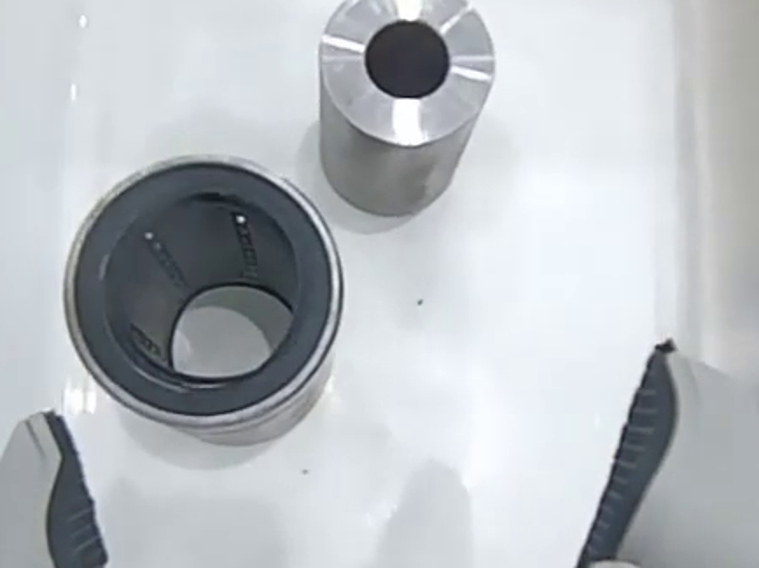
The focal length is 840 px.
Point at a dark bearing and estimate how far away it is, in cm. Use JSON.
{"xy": [191, 247], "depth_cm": 17.6}
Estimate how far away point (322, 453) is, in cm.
22.0
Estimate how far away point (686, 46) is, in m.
0.231
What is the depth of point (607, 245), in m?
0.228
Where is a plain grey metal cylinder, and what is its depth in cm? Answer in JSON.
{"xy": [408, 60], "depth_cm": 17.9}
